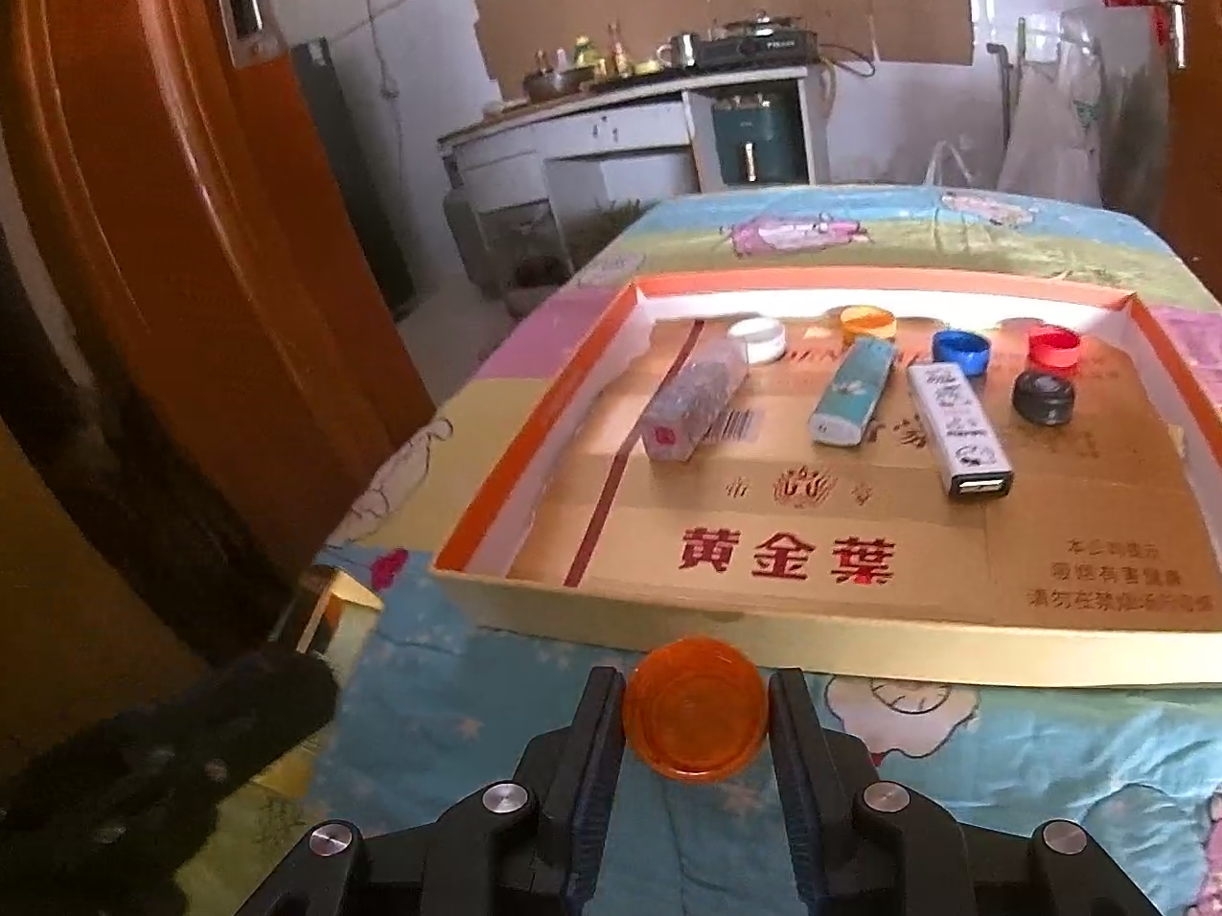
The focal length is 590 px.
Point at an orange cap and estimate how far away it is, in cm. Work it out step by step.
Position in the image: (696, 707)
Opposite edges: (696, 637), (696, 783)
Span in the image = 783 - 637 = 146 px
True span ≈ 3.0 cm
Distance = focal length · true span / span in the image = 590 · 3.0 / 146 = 12.1 cm
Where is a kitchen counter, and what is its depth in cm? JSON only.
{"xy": [635, 106], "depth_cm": 134.4}
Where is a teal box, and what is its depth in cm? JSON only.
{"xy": [853, 389], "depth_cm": 23.9}
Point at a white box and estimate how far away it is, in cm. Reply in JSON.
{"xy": [961, 429], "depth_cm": 21.1}
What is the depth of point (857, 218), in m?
0.453
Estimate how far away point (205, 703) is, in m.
0.089
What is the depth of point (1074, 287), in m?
0.260
